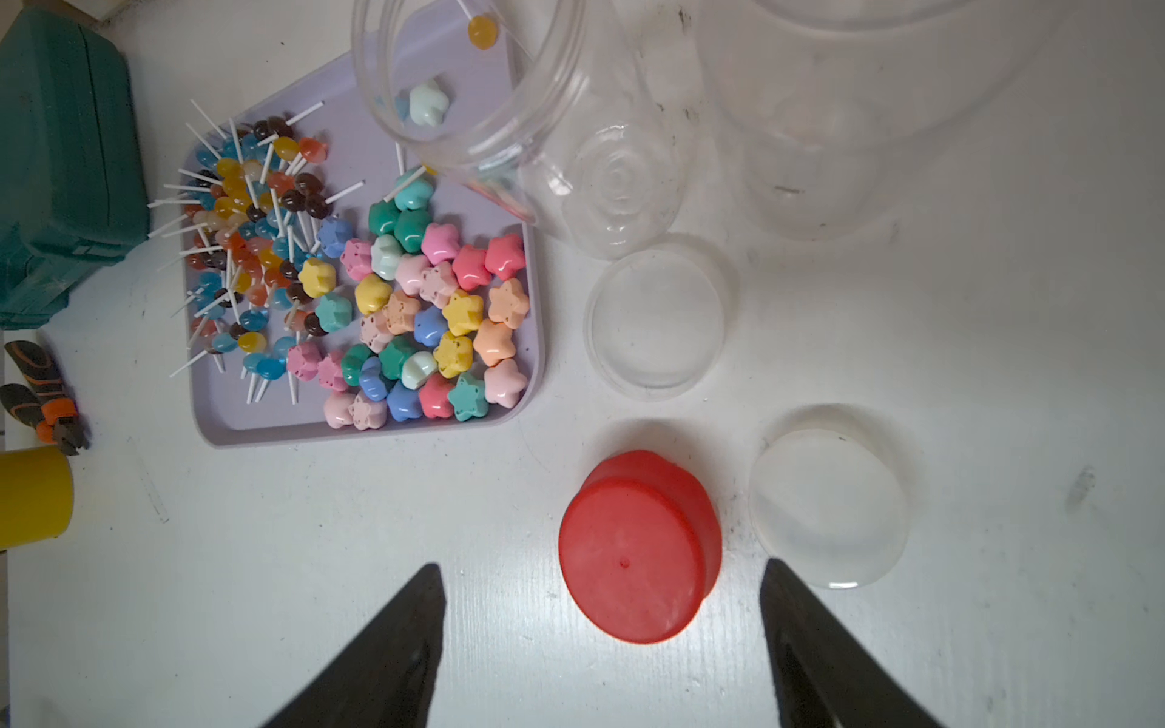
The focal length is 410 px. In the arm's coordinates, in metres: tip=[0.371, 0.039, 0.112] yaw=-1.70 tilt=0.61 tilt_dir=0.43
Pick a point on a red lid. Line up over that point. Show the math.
Red lid: pixel (641, 569)
Where the gripper would land: (657, 498)
Offset right in the picture ≈ -0.007 m
Offset up in the picture ≈ -0.028 m
Picture right, in the arm's axes = (cos(yaw), sin(yaw)) = (cos(-1.70), sin(-1.70)) = (-0.129, -0.992)
Picture up, in the arm's axes = (-sin(yaw), cos(yaw)) = (0.992, -0.129)
Move = offset right · picture right + offset up · picture up = -0.007 · (-0.129, -0.992) + (-0.028) · (0.992, -0.129) = (-0.027, 0.011) m
New position = tip + move = (0.371, 0.039) + (-0.027, 0.011) = (0.344, 0.050) m
Length of the move = √((-0.027)² + 0.011²) = 0.029 m
Lined up already (within 0.02 m)? 0.029 ≥ 0.02, so no
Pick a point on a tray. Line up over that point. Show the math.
Tray: pixel (232, 423)
Where the gripper would land: (657, 498)
Offset right in the picture ≈ -0.333 m
Offset up in the picture ≈ 0.011 m
Picture right, in the arm's axes = (cos(yaw), sin(yaw)) = (cos(-1.70), sin(-1.70)) = (-0.129, -0.992)
Picture up, in the arm's axes = (-sin(yaw), cos(yaw)) = (0.992, -0.129)
Move = offset right · picture right + offset up · picture up = -0.333 · (-0.129, -0.992) + 0.011 · (0.992, -0.129) = (0.054, 0.329) m
New position = tip + move = (0.371, 0.039) + (0.054, 0.329) = (0.425, 0.368) m
Length of the move = √(0.054² + 0.329²) = 0.333 m
Lined up already (within 0.02 m)? 0.333 ≥ 0.02, so no
